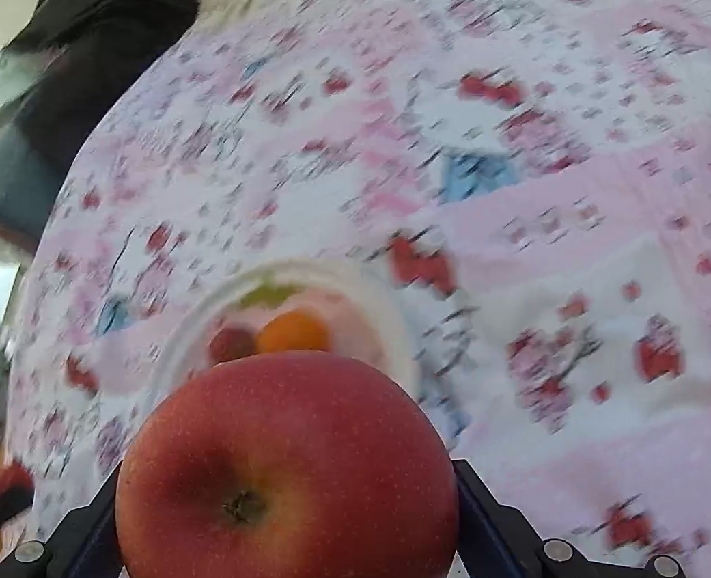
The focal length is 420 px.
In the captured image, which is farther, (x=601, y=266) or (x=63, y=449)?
(x=63, y=449)

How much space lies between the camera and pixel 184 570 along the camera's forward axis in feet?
0.203

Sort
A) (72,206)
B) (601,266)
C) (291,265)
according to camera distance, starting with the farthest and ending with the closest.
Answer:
(72,206) > (291,265) > (601,266)

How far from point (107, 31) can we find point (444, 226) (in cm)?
102.7

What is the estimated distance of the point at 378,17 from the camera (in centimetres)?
39.8

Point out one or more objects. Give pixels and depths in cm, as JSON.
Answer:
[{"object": "large red apple", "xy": [287, 520], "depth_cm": 6.7}, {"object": "blurred plate", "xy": [395, 326], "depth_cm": 22.3}]

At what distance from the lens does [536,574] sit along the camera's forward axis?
0.061 meters

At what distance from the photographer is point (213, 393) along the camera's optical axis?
0.263ft

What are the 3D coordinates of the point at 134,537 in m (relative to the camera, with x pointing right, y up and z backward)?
(-0.044, -0.050, -0.065)

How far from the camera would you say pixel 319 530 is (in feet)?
0.216

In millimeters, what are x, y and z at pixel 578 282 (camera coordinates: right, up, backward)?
(116, 7, -197)

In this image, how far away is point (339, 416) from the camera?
0.254 feet

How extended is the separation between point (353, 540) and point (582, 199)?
0.217m

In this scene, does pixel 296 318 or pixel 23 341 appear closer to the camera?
pixel 296 318

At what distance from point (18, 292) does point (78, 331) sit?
8.010 feet

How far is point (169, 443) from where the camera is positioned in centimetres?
7.5

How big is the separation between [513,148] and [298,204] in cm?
16.0

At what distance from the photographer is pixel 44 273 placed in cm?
41.2
